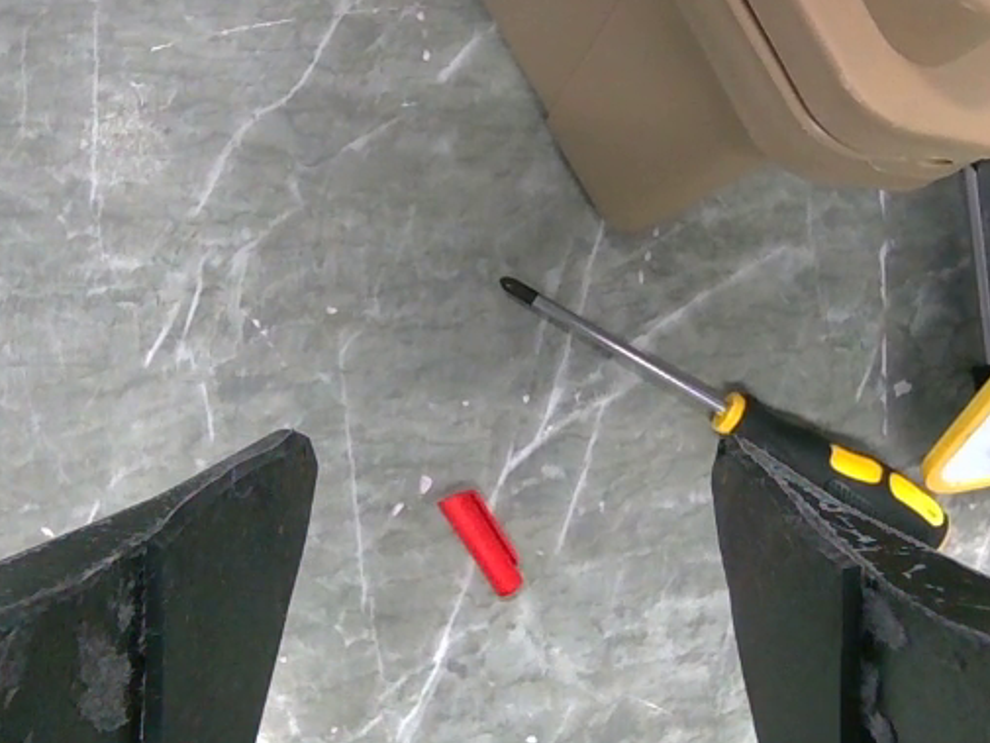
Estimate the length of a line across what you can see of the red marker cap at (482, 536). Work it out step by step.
True size ≈ 4.4 cm
Endpoints: (453, 490), (517, 591)
Size in the image = √((517 − 453)² + (591 − 490)²) = 120 px
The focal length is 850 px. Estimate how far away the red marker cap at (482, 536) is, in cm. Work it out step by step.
Distance = focal length × true size ÷ size in the image = 850 × 4.4 ÷ 120 = 31.2 cm
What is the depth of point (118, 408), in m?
0.288
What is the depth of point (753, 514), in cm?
12.0
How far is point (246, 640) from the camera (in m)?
0.116
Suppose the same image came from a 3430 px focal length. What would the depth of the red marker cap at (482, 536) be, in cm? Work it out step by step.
Distance = focal length × true size ÷ size in the image = 3430 × 4.4 ÷ 120 = 125.8 cm
